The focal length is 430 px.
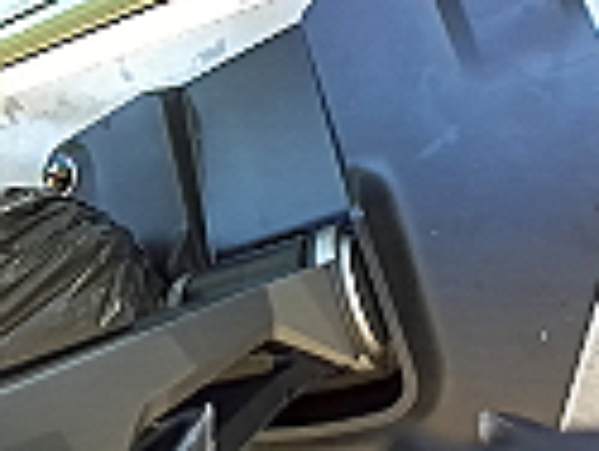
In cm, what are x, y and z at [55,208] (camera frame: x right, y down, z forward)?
(-20.1, -1.4, 34.9)

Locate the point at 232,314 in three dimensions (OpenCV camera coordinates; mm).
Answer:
(-35, 47, 226)

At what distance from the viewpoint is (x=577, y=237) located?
0.350m

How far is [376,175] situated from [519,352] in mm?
192

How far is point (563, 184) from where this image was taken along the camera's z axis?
35.7cm

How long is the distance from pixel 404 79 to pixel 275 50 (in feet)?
0.582

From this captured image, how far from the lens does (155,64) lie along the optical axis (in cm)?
83.2

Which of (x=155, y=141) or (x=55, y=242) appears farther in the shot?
(x=155, y=141)

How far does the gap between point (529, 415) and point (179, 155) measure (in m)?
0.443

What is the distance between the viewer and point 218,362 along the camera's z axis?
8.09 inches

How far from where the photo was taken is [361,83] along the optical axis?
421 millimetres

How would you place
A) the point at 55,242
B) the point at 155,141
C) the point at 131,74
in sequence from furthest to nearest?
the point at 131,74 → the point at 155,141 → the point at 55,242

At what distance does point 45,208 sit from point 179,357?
23.2 cm

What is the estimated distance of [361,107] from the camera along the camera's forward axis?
42.0 centimetres

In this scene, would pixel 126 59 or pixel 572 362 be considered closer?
pixel 572 362

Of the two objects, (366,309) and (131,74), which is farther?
(131,74)

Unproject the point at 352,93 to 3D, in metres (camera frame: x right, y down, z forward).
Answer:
(0.051, -0.129, 0.424)

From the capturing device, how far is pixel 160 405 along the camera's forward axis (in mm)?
183

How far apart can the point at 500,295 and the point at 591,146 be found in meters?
0.138

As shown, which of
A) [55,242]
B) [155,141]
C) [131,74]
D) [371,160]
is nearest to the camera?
[55,242]

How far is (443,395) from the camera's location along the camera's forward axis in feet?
1.212

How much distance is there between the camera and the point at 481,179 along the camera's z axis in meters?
0.378

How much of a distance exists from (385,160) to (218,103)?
0.801 feet
